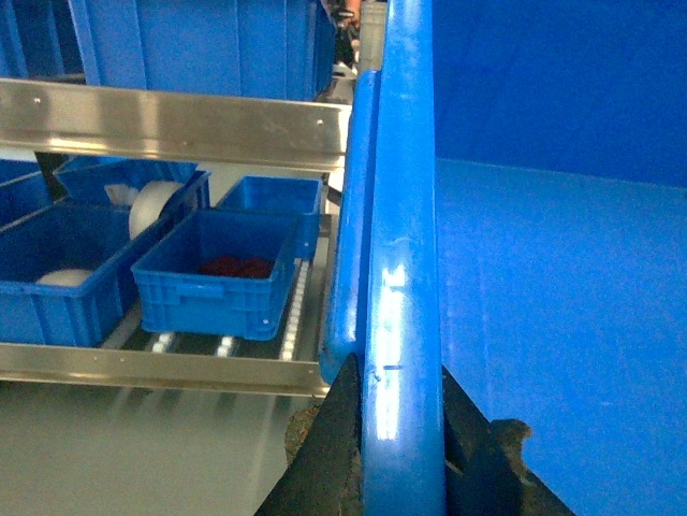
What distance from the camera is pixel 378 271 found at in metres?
0.095

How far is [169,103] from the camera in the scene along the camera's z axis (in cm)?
62.0

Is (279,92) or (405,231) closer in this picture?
(405,231)

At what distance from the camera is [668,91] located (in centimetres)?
26.6

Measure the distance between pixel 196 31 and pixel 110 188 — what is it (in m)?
0.895

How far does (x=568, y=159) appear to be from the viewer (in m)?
0.304

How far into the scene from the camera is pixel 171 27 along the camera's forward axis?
60.6 cm

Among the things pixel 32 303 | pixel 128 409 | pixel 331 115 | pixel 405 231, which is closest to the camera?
pixel 405 231

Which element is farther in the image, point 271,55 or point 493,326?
point 271,55

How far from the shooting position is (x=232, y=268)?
1.291 metres

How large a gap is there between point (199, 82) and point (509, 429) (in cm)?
69.1

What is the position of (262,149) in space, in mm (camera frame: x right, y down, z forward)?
(-140, -177, 656)

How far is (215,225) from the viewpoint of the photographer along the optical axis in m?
1.291

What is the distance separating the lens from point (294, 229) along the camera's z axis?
1235mm

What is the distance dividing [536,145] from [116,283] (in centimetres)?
98.9

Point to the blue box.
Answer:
(215, 273)

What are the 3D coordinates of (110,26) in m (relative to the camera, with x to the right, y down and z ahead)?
(-0.344, -0.338, 0.606)

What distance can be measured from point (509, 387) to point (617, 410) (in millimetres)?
64
